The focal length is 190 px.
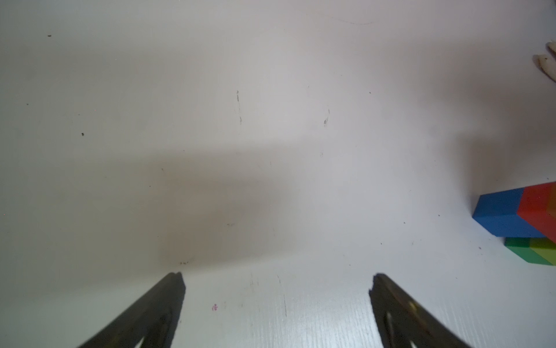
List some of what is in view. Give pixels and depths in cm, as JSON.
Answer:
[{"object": "blue brick", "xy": [495, 216], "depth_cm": 19.9}]

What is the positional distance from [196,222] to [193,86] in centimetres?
12.7

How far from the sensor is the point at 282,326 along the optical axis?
0.161 meters

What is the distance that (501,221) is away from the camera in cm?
19.9

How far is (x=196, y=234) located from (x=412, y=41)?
34.8 centimetres

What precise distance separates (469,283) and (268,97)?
0.273m

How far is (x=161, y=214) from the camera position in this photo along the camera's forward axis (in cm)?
16.6

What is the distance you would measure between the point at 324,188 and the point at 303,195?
0.023 metres

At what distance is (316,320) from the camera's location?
0.166 meters

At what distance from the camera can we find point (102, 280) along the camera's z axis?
0.149 m

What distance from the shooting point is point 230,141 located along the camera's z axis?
0.624 ft

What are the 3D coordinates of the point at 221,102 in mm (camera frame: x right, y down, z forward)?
(-57, -68, 198)

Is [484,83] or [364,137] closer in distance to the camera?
[364,137]

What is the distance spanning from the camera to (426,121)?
0.770 feet

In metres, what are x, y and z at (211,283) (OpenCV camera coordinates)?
(-0.054, 0.085, 0.160)

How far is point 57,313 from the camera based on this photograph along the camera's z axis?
140 millimetres

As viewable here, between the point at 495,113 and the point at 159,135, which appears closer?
the point at 159,135

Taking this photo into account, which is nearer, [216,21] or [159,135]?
[159,135]
